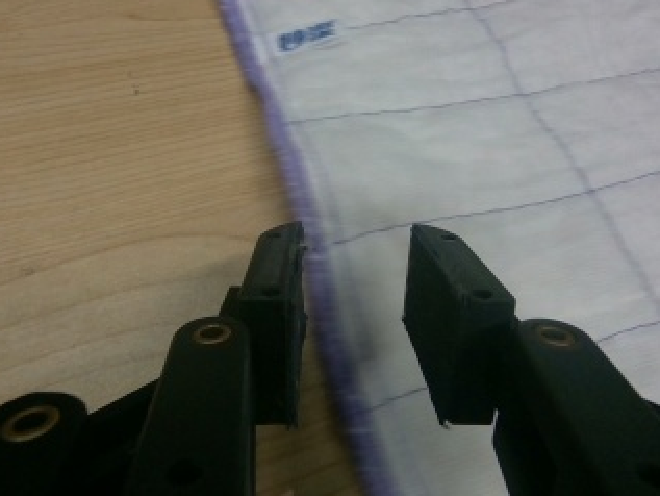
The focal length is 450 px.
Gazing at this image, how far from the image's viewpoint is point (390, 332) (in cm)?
12.3

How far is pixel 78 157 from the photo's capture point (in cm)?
13.7

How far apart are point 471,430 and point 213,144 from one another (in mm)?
112

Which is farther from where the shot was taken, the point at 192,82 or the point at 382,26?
the point at 382,26

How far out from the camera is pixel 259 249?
0.091 meters

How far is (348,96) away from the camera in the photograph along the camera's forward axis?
6.39 inches

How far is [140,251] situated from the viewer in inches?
4.94

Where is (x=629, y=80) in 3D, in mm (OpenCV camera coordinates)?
(120, -67, 185)

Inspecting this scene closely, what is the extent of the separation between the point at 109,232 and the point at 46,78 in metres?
0.068

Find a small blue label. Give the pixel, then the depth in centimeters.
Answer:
[305,36], 17.5 centimeters

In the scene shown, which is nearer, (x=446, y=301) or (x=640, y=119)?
(x=446, y=301)

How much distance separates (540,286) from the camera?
0.135 metres

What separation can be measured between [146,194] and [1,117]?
58 mm

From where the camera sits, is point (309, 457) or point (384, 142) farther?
point (384, 142)

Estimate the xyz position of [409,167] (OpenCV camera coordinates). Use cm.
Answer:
(2.6, -2.6, 15.0)

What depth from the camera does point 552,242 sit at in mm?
143

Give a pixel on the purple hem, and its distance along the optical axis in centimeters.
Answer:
(290, 155), 14.7 centimeters

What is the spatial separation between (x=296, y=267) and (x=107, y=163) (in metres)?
0.085

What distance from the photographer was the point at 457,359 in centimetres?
7.6
